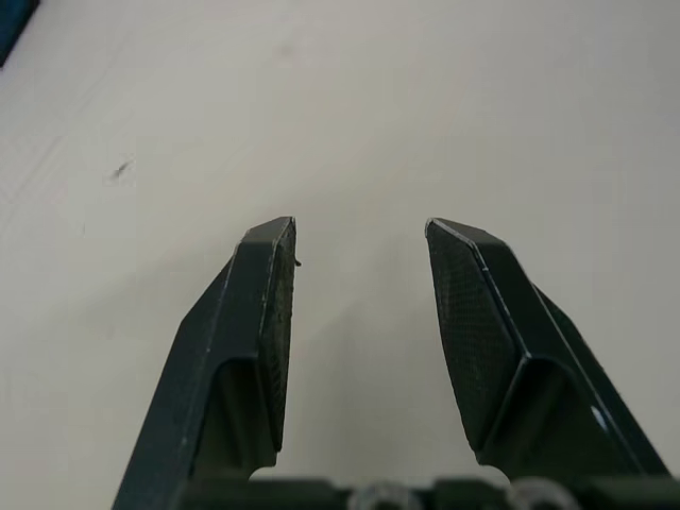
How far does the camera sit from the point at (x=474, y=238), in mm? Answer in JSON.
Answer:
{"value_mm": 77}
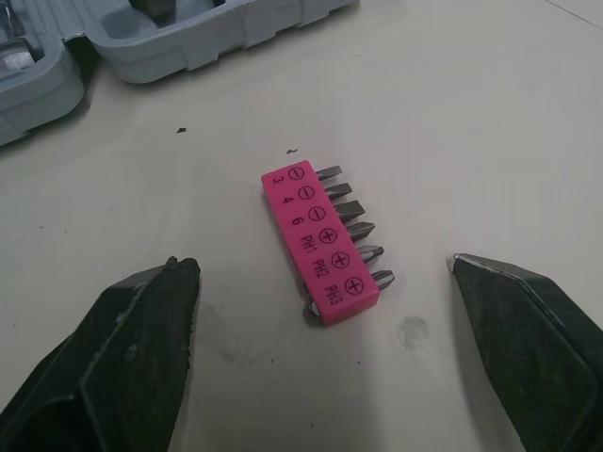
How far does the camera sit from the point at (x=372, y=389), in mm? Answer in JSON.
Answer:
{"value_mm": 84}
